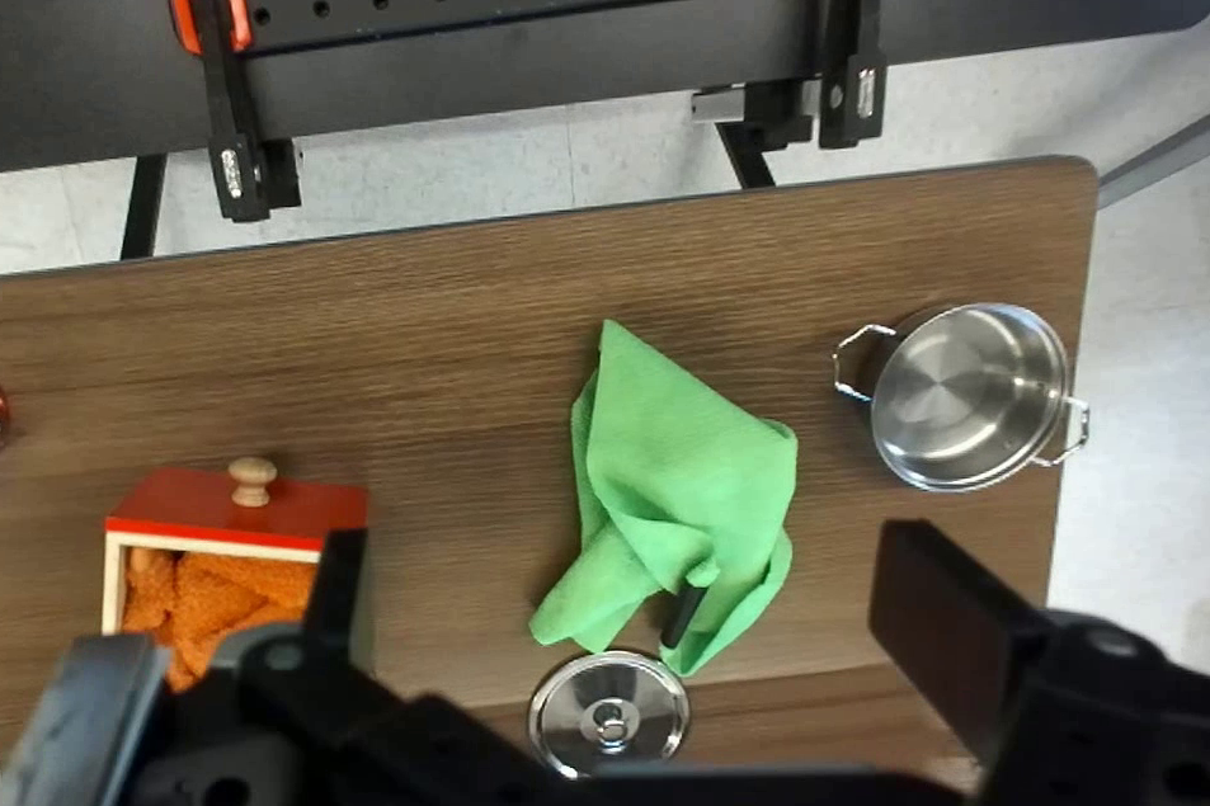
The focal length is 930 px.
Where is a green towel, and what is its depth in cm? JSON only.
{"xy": [687, 465], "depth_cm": 44.6}
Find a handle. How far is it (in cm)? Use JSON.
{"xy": [872, 328], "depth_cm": 48.6}
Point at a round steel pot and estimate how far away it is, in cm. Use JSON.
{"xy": [963, 372], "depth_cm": 48.5}
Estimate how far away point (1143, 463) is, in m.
1.24
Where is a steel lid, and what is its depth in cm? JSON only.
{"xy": [607, 719], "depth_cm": 56.4}
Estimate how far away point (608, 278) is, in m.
0.48
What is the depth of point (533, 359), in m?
0.49
